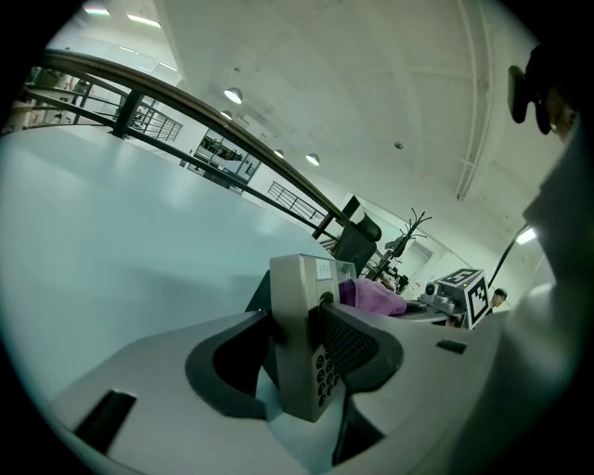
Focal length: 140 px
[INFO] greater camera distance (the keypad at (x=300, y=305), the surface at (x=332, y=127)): the surface at (x=332, y=127)
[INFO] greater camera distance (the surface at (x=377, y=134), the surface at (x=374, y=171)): the surface at (x=374, y=171)
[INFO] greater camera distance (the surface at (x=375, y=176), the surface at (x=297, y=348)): the surface at (x=375, y=176)
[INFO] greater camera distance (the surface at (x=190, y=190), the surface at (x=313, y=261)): the surface at (x=190, y=190)
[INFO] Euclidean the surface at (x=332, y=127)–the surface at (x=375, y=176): 6 feet
